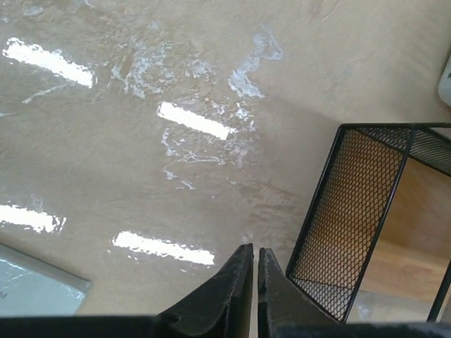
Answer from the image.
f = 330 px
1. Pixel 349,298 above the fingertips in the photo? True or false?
False.
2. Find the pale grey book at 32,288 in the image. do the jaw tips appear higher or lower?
Higher.
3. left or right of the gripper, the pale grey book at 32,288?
left
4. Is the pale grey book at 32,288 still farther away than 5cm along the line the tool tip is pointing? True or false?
False.
